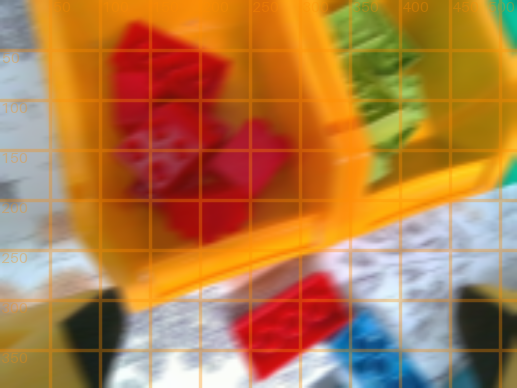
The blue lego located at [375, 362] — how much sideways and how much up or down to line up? Right: 54 millimetres / down: 114 millimetres
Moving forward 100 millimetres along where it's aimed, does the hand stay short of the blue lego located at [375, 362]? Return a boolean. False
